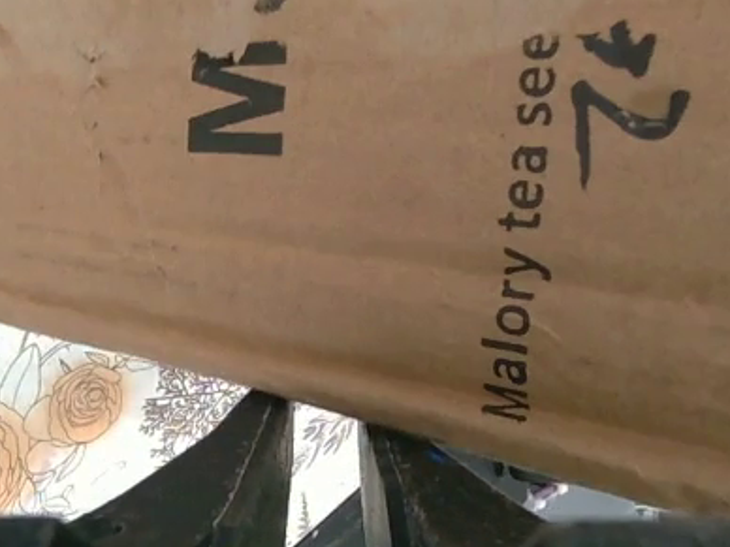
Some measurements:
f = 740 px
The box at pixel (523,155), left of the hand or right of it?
right
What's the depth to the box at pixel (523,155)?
~8.8 cm
